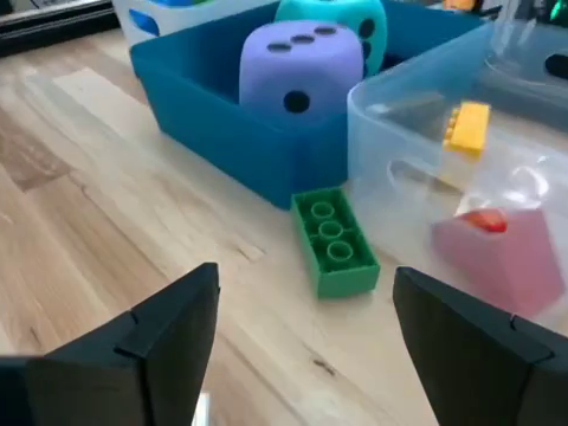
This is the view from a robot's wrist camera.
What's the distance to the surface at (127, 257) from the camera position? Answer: The surface at (127, 257) sits about 0.23 metres away.
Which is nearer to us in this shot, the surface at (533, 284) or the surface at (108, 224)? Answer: The surface at (533, 284) is closest.
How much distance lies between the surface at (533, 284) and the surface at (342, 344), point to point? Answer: Close to 0.09 metres.
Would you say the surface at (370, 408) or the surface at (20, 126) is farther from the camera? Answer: That would be the surface at (20, 126).
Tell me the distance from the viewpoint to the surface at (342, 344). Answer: Around 0.19 metres.
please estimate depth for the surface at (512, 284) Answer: Maybe 0.18 metres.
